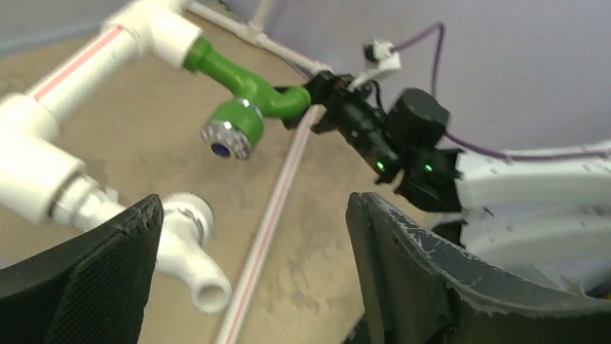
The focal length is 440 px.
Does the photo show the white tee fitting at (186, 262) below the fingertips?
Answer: Yep.
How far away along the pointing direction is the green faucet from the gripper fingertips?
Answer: Something like 11.7 centimetres.
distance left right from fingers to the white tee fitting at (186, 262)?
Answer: Maybe 4.3 centimetres to the left.
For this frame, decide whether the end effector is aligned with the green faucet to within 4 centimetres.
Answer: nope
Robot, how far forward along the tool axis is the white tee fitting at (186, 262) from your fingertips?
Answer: 1.7 centimetres along the approach axis.
